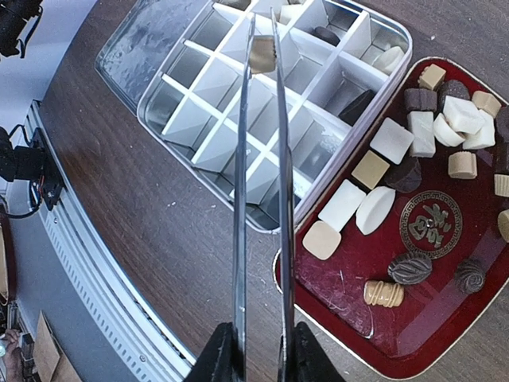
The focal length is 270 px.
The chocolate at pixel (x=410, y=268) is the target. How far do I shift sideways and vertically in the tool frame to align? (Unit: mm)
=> 113 mm to the right; 38 mm down
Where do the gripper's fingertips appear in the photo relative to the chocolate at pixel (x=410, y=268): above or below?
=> below
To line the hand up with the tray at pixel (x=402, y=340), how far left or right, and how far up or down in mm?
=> 122 mm to the right; 107 mm down
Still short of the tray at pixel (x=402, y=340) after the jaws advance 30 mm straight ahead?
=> yes
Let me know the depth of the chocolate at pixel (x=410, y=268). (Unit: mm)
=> 175 mm
